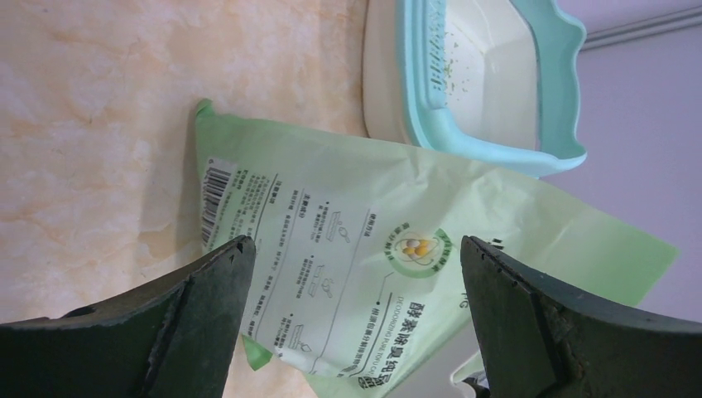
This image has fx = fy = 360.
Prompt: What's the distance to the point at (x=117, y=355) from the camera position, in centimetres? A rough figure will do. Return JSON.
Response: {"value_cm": 6}

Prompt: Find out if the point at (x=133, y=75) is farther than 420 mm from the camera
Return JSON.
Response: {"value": false}

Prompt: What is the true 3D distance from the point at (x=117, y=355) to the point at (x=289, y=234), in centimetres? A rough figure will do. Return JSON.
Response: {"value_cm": 20}

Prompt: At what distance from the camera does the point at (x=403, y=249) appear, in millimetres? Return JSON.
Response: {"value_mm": 255}

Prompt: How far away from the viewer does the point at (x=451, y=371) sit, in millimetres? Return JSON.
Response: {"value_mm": 283}

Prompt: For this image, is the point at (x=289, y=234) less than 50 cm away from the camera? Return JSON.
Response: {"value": true}

